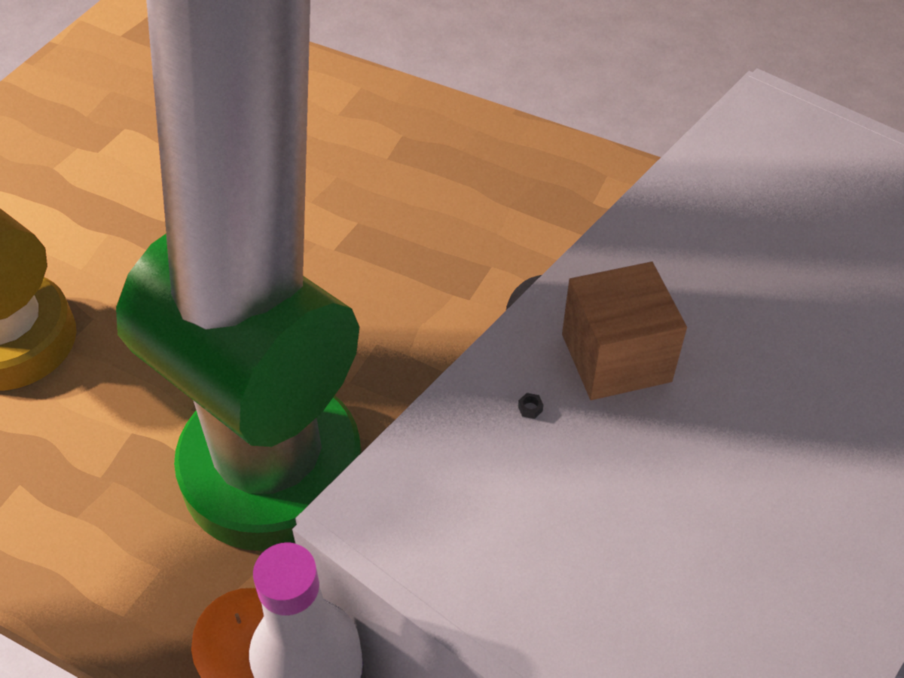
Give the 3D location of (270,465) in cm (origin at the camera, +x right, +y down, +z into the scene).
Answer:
(-12.5, 8.7, 74.1)

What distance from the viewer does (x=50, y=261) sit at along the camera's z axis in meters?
0.955

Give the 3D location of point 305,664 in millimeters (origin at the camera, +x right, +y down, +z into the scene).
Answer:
(-75, 167, 556)

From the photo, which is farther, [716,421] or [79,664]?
[79,664]

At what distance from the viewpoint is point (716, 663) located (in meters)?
0.535

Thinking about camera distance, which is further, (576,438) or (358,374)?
(358,374)

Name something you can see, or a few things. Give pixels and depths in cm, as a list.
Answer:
- nut (532, 400): 63.1 cm

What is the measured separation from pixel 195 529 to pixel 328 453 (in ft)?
0.367

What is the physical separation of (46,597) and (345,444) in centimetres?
23.3

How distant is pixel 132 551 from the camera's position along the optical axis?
2.554 ft

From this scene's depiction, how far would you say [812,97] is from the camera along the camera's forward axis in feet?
2.652

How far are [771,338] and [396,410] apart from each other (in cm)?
31.2

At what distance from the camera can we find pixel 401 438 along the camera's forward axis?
2.027 feet

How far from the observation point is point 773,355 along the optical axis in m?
0.656

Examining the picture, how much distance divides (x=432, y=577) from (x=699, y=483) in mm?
158

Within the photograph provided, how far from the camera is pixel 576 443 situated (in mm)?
616

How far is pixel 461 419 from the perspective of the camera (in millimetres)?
626

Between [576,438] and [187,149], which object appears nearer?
[187,149]
